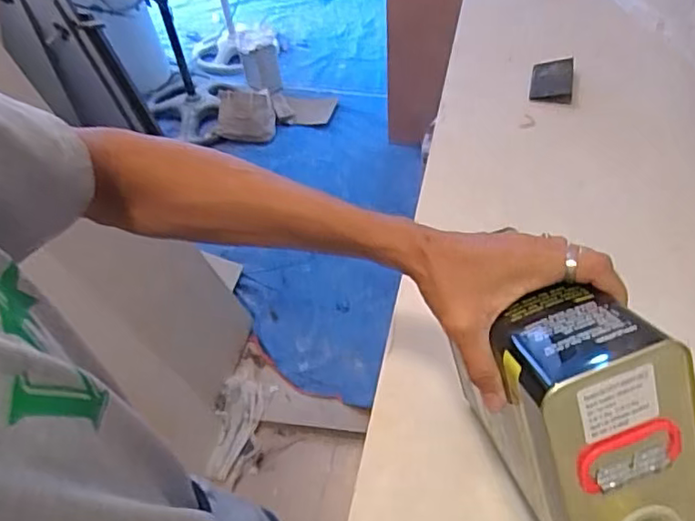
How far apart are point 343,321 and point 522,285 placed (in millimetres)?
1477

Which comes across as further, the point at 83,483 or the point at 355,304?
the point at 355,304

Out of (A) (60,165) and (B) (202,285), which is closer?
(A) (60,165)

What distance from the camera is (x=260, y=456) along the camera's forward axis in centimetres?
155.1

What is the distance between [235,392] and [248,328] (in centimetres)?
18.8

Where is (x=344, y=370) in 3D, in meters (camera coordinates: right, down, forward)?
(0.001, 0.298, 1.637)

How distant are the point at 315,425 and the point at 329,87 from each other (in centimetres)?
167.6

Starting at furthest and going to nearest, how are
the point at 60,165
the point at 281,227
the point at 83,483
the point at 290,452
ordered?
the point at 290,452
the point at 281,227
the point at 60,165
the point at 83,483

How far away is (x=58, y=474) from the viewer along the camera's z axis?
0.856 ft

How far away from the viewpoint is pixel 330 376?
1643 mm

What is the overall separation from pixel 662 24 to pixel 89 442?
1200 mm

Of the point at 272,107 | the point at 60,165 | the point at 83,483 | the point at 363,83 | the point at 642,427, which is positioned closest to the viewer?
the point at 83,483

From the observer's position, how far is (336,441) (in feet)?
4.988

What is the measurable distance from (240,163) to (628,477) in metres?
0.335

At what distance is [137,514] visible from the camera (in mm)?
311

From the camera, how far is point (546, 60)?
1.005 metres

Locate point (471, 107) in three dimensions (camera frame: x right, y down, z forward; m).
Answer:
(0.205, -0.249, 0.952)

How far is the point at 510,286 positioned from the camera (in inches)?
14.81

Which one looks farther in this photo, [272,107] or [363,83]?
[363,83]

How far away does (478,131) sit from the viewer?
0.917 m

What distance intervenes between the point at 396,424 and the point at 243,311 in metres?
1.245

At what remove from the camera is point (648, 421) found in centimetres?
30.9

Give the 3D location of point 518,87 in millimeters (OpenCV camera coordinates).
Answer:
(289, -289, 968)
